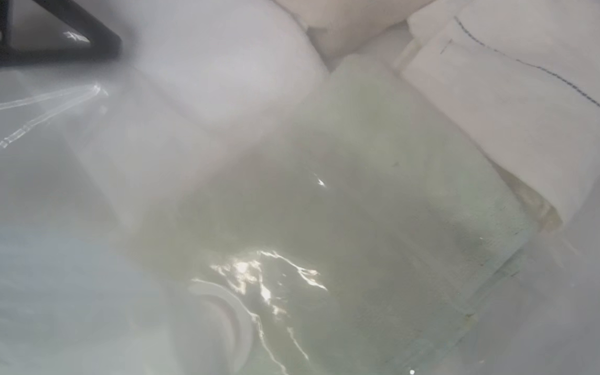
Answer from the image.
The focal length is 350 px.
- The spot at pixel (x=130, y=332) vs the spot at pixel (x=498, y=147), which is nearer the lens?
- the spot at pixel (x=130, y=332)
- The spot at pixel (x=279, y=274) vs the spot at pixel (x=75, y=93), which is nearer the lens?
- the spot at pixel (x=279, y=274)
- What's the distance to the spot at pixel (x=231, y=256) from the camera position (inches)?
- 8.3 inches
- Depth reading at the spot at pixel (x=523, y=336) (inches)?
- 9.5 inches
- the depth at the spot at pixel (x=335, y=256) (inches)?
- 8.5 inches
